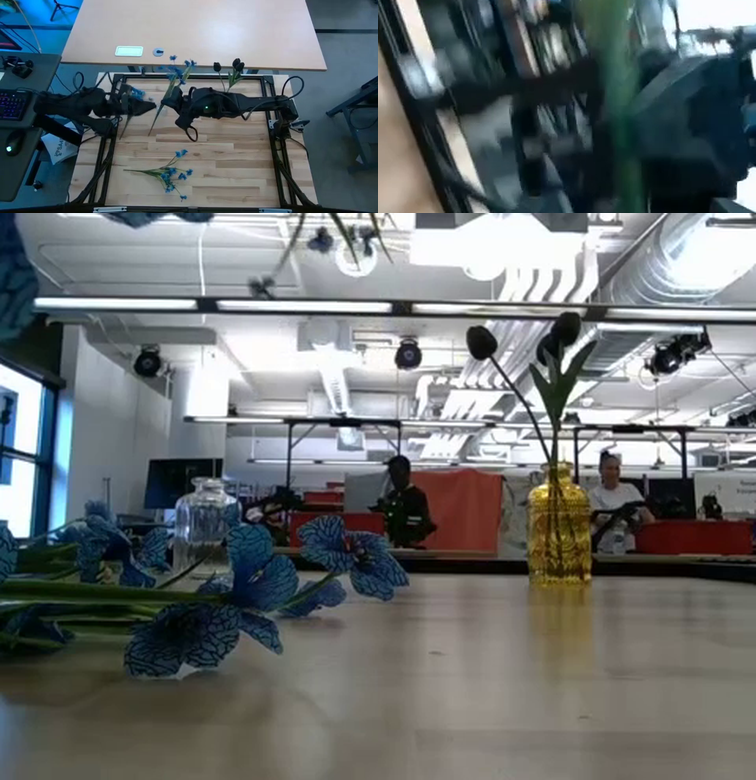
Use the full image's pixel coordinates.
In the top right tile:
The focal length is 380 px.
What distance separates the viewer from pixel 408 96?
28.31 inches

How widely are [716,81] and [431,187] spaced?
66.6cm

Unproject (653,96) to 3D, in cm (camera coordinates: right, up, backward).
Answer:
(3.4, 0.4, -14.8)

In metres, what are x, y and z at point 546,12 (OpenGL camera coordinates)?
(-0.086, 0.407, -1.750)

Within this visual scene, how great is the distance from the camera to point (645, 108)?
0.468 ft

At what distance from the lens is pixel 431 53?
844mm

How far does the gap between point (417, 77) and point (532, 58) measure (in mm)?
982

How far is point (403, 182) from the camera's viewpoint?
65.5 centimetres

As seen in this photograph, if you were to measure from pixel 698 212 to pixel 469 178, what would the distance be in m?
0.738

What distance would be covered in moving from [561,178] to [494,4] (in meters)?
1.558

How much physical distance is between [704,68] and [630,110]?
48 millimetres

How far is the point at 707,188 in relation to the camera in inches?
6.82

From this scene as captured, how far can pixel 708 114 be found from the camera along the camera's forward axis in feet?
0.545

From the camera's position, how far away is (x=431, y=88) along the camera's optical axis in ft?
2.582

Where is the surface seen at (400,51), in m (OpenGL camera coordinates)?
(-0.298, 0.097, -0.731)

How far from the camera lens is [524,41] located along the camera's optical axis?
1.679 metres

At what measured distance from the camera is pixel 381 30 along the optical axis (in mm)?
704

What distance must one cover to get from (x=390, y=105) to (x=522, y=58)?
3.328ft
